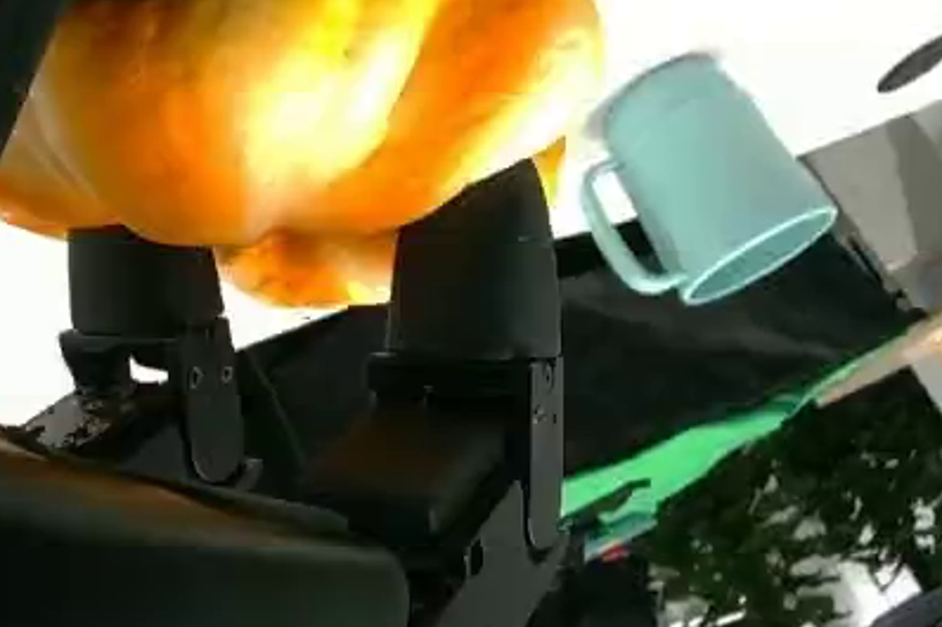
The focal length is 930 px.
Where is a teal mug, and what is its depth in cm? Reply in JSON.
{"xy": [732, 207], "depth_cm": 40.2}
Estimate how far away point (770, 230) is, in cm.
39.6
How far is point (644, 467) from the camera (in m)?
0.98
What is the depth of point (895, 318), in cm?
97.6
